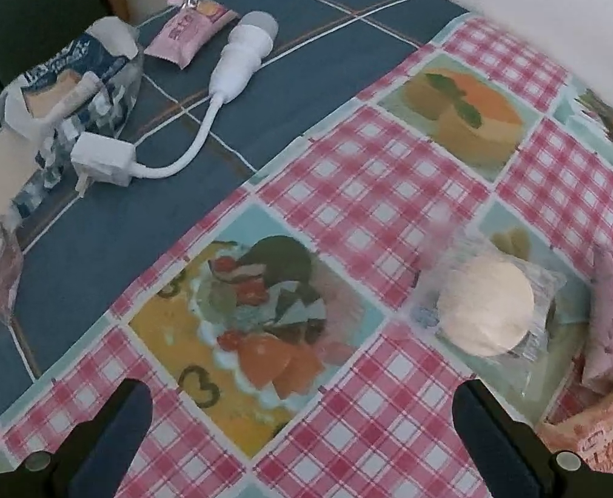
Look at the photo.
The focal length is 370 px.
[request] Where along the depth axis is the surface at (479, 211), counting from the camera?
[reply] 0.240 metres
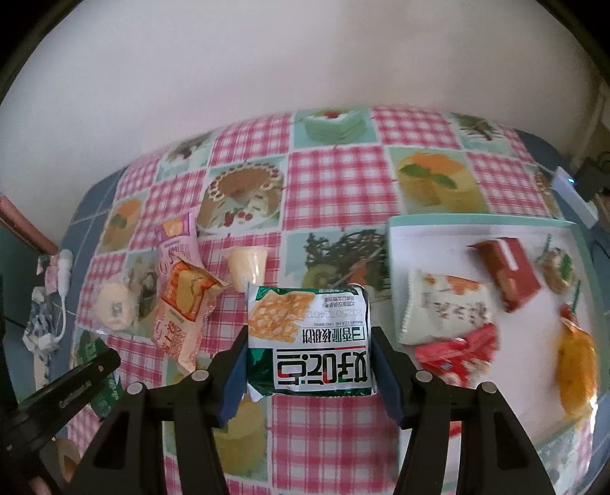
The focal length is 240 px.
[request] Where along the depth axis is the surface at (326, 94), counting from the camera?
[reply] 0.299 metres
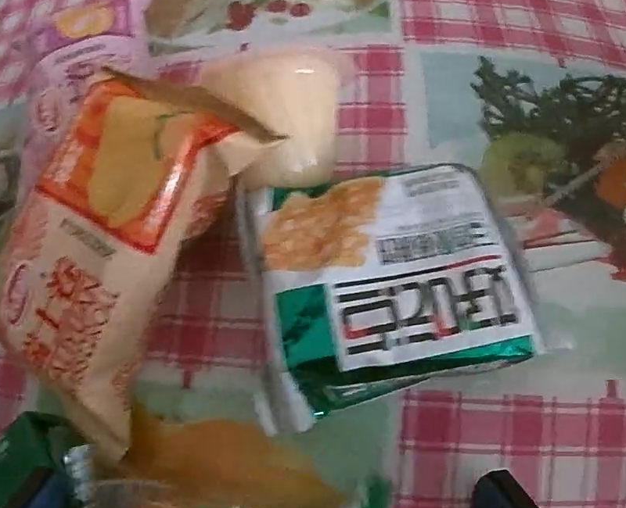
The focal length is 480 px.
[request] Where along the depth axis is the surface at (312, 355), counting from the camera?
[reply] 0.100 metres
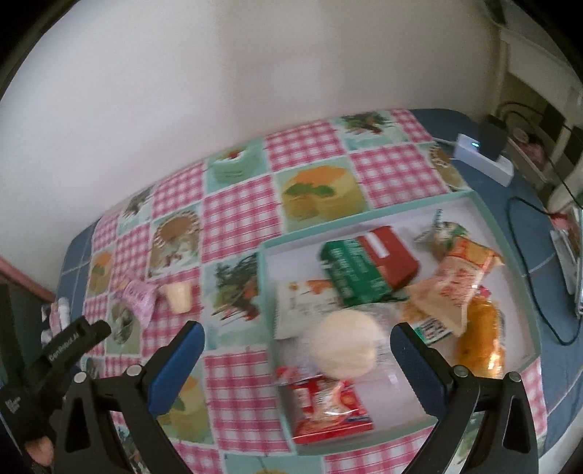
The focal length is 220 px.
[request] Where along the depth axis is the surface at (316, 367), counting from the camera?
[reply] 0.156 metres
